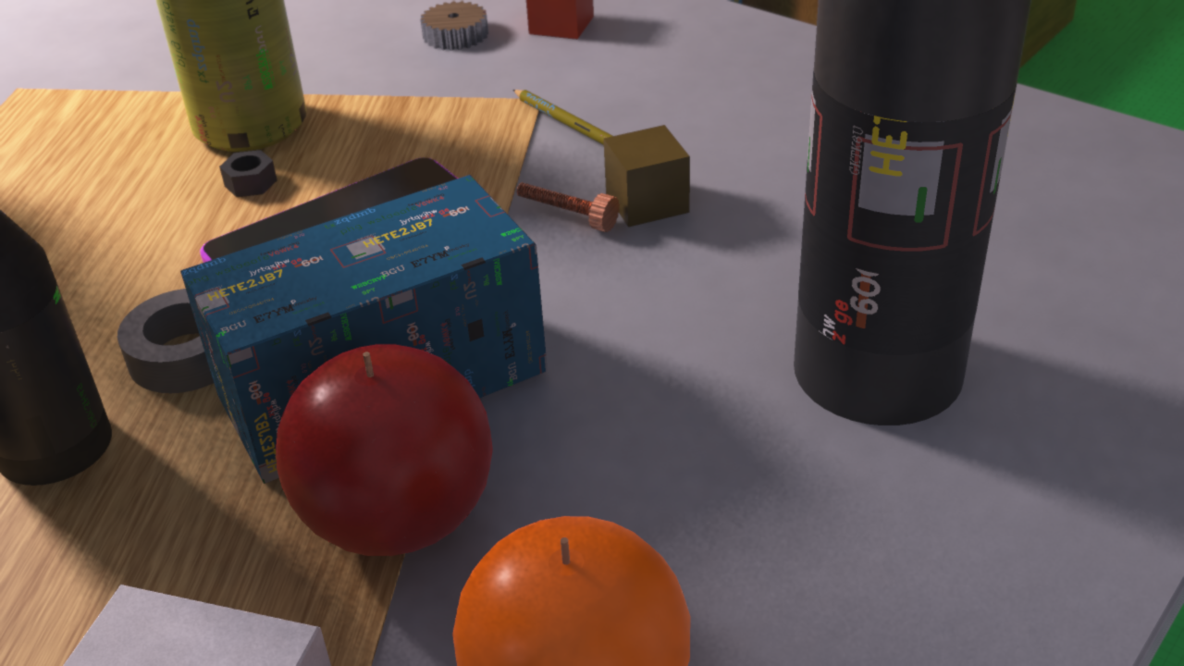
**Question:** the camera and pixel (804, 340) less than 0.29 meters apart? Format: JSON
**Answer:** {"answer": false}

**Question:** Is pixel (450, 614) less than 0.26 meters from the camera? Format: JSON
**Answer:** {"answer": false}

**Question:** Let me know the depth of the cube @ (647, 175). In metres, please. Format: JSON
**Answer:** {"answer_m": 0.678}

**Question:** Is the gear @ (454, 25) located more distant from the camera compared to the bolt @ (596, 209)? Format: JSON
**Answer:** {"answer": true}

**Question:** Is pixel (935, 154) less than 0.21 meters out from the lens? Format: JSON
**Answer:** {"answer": false}

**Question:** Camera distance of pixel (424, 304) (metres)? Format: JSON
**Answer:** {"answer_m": 0.546}

